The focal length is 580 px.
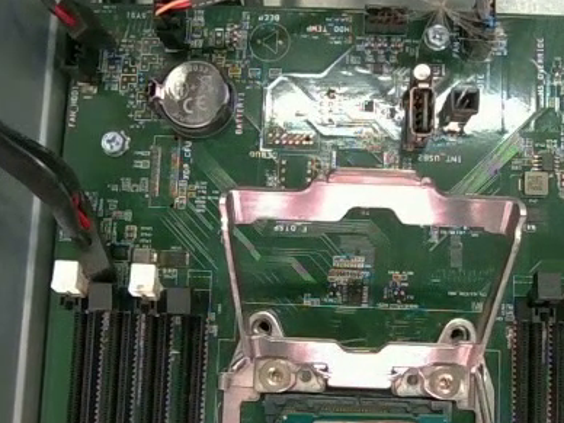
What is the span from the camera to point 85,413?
16.4cm

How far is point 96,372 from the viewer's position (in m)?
0.16

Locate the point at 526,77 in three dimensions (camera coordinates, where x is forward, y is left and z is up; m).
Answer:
(0.166, -0.073, 0.040)

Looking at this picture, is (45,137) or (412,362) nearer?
(412,362)

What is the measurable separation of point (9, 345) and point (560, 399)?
15.0 cm

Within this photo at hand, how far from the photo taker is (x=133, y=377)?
0.535 ft

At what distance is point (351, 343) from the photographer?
0.16m

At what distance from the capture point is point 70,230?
0.465 ft

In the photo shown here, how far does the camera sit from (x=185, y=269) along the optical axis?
16.9 centimetres

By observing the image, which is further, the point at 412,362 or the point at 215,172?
the point at 215,172

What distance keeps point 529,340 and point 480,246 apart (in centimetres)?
3.0

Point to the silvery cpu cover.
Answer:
(371,207)

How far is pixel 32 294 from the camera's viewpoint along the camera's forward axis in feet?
0.55

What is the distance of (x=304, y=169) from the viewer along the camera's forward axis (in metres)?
0.17

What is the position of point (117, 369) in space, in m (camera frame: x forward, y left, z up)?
(0.164, 0.046, -0.044)

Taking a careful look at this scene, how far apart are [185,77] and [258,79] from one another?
0.02 m

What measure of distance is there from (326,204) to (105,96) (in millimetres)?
95
